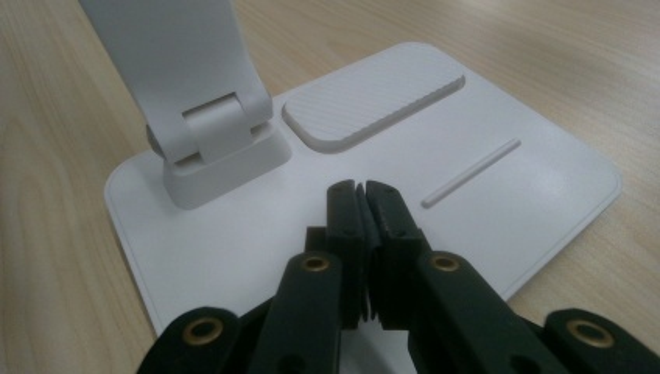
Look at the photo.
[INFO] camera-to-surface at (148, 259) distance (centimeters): 10.7
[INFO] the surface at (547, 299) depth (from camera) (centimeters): 11.4
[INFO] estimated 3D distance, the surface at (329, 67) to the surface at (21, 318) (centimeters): 17.8
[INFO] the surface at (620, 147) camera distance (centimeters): 15.9
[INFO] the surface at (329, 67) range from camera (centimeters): 20.2
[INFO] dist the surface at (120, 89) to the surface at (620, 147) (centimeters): 25.9
